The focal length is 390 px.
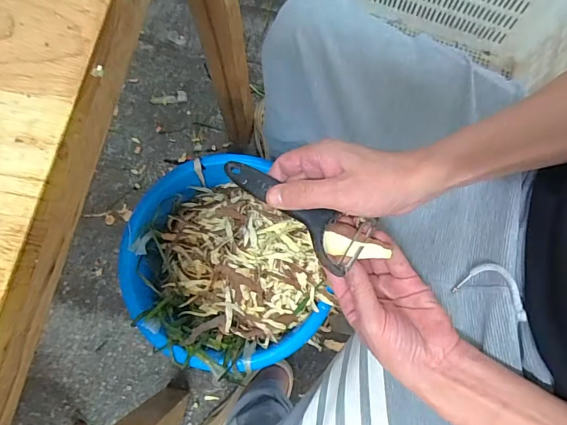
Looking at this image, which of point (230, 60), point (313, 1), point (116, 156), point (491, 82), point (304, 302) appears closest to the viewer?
point (491, 82)

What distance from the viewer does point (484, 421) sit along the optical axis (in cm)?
30.8

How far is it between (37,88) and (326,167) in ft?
0.680

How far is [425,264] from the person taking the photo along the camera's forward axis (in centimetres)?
39.8

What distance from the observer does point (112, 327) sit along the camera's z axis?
0.899m

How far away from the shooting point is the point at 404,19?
1.087m

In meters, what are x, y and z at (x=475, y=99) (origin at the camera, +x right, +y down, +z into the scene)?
(0.207, -0.122, 0.418)

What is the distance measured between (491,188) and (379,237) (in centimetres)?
13.4

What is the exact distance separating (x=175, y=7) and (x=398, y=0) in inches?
24.40

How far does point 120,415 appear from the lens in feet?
2.811

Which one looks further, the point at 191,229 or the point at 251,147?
the point at 251,147

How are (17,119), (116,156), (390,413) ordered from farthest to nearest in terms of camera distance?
(116,156)
(390,413)
(17,119)

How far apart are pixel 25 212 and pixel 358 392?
0.348m

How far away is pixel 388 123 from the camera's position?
44.5 centimetres

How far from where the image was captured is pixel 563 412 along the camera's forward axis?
0.973 ft

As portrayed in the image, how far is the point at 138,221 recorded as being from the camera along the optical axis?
63.9cm

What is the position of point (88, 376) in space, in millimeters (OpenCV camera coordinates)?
(-438, 370, 873)

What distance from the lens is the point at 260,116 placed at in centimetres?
95.0

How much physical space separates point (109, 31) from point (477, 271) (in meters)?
0.352

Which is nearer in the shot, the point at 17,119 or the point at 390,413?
the point at 17,119

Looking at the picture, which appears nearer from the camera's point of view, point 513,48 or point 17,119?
point 17,119

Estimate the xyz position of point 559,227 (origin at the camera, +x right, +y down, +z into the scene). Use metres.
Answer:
(0.219, 0.012, 0.308)

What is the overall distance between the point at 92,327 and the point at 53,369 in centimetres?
12.1
